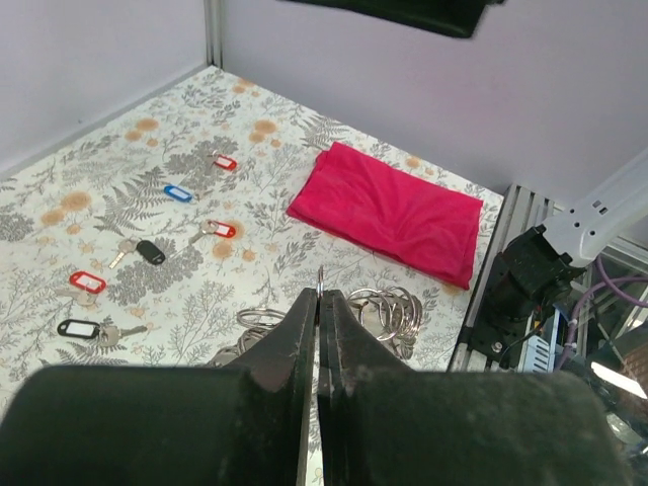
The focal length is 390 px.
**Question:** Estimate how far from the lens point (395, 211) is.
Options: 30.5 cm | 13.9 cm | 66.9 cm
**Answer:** 66.9 cm

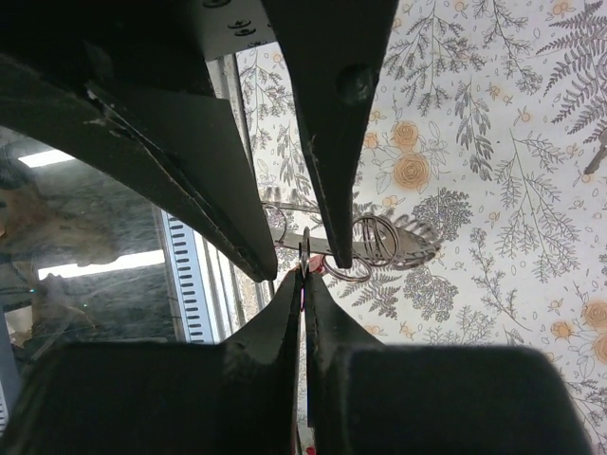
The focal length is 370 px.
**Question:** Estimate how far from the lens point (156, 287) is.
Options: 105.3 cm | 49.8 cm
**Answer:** 49.8 cm

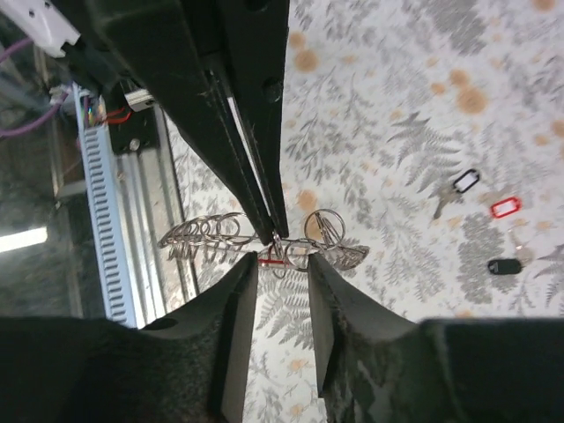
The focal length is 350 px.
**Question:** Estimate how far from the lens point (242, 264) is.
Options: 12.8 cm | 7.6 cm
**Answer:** 12.8 cm

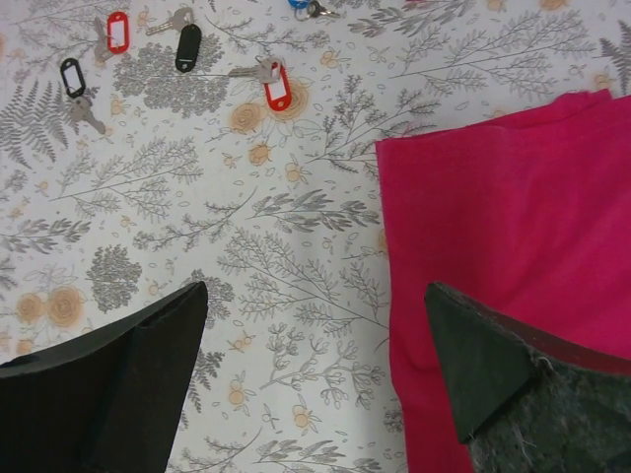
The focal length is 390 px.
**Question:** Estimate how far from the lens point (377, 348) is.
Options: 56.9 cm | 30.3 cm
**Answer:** 30.3 cm

